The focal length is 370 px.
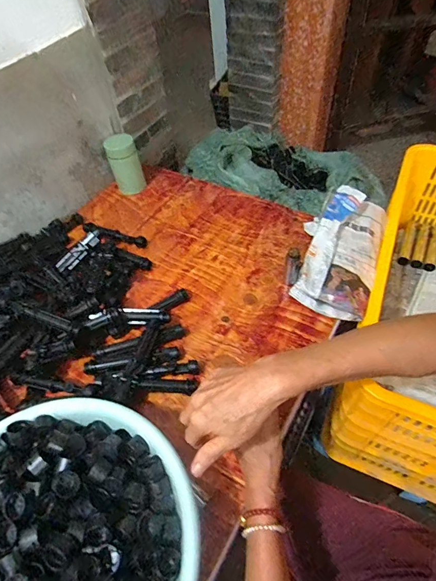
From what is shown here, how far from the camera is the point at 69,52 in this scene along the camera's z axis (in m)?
0.687

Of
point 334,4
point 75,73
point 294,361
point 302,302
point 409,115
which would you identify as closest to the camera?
point 294,361

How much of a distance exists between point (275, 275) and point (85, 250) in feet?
1.178

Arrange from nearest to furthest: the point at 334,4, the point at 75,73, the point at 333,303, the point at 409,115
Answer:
the point at 333,303
the point at 75,73
the point at 334,4
the point at 409,115

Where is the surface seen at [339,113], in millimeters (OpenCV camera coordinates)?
(766, -1116, 2305)

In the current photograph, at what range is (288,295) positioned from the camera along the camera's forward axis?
0.643 metres

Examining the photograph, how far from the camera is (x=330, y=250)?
61.8 cm

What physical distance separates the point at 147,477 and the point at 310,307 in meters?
0.371

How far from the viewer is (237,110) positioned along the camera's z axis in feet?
5.724

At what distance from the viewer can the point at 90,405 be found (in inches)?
17.61

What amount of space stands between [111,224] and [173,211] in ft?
0.449

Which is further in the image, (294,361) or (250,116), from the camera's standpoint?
(250,116)

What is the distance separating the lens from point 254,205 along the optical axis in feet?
2.612

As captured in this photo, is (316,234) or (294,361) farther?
(316,234)

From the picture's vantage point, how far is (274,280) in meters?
0.670

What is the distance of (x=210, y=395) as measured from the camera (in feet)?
1.211

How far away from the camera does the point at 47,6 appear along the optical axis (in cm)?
62.2

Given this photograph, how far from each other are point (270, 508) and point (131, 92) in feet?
3.069

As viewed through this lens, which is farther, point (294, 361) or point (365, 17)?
point (365, 17)

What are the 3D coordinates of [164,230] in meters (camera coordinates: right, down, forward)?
(-0.111, -0.126, 0.768)

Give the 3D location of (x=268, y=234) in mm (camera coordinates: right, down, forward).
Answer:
(102, -113, 741)

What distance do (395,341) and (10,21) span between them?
733mm

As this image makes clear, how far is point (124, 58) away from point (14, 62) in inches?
12.51
